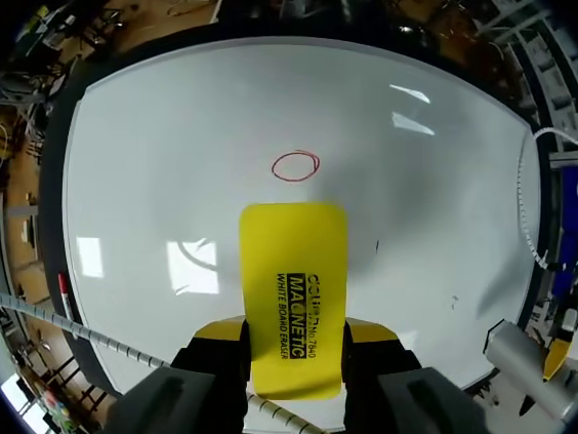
depth to the yellow eraser seen at (293,267): 8.7 cm.
estimated 3D distance, the yellow eraser seen at (293,267) to pixel (287,285): 0.8 cm.
pixel (396,130) z distance from camera: 20.0 cm.
3D distance between pixel (263,296) and pixel (471,182): 28.7 cm.
pixel (379,225) observed depth: 20.7 cm.
pixel (471,182) distance from viewpoint: 20.4 cm.
est. distance pixel (477,171) to pixel (353,356): 29.1 cm.
